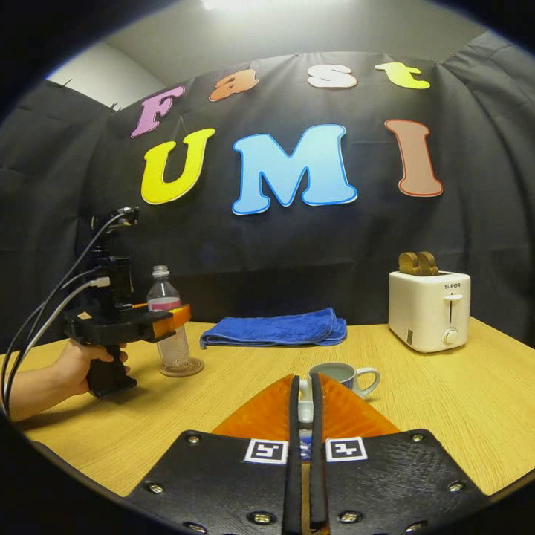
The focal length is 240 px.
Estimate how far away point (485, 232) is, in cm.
53.0
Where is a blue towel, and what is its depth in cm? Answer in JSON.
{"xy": [313, 328], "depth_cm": 54.6}
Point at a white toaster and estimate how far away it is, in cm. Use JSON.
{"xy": [429, 299], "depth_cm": 37.5}
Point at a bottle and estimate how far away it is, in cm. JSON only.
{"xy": [164, 299], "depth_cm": 32.0}
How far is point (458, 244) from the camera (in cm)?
57.8
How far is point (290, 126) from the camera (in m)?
0.608
